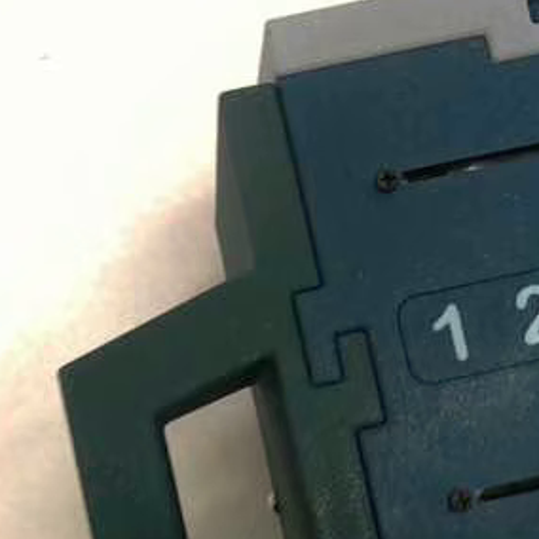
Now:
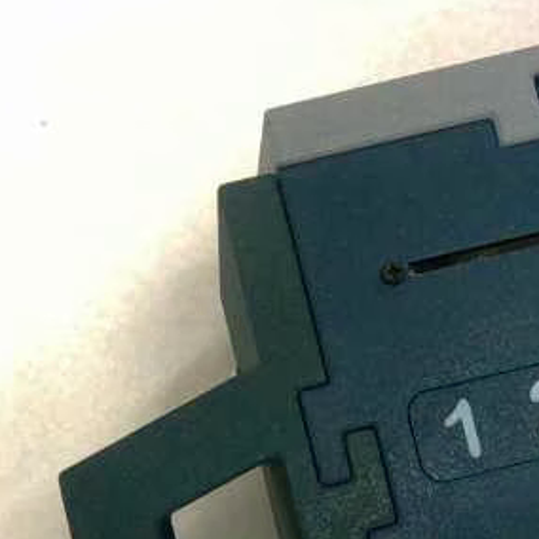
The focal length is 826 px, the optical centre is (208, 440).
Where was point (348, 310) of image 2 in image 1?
[342, 216]
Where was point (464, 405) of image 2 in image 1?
[452, 310]
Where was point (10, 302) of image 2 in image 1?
[8, 232]
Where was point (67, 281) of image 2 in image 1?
[65, 212]
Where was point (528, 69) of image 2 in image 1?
out of view
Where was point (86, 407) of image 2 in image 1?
[81, 336]
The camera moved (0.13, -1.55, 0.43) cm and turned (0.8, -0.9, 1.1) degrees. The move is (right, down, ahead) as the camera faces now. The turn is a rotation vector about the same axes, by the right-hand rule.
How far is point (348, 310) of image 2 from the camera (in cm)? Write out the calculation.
Match in image 1: (342, 216)
Lens distortion: small
Corrected for the turn = (342, 216) rotated by (-0.8, 0.9, -1.1) degrees = (351, 225)
Shift in y = 225 − 310 = -85 px
Pixels from centre = 225 − 440 = -215 px
Depth = (focal length × move down − pixels from centre × move ahead) ÷ shift = (826 × (-1.55) − (-215) × 0.43) ÷ (-85) = (-1280.3 − (-92.45)) ÷ (-85) = -1187.85 ÷ (-85) = 14.0 cm
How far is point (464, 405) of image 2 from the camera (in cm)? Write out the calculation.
Match in image 1: (452, 310)
Lens distortion: small
Corrected for the turn = (452, 310) rotated by (-0.8, 0.9, -1.1) degrees = (463, 316)
Shift in y = 316 − 405 = -89 px
Pixels from centre = 316 − 440 = -124 px
Depth = (focal length × move down − pixels from centre × move ahead) ÷ shift = (826 × (-1.55) − (-124) × 0.43) ÷ (-89) = (-1280.3 − (-53.32)) ÷ (-89) = -1226.98 ÷ (-89) = 13.8 cm
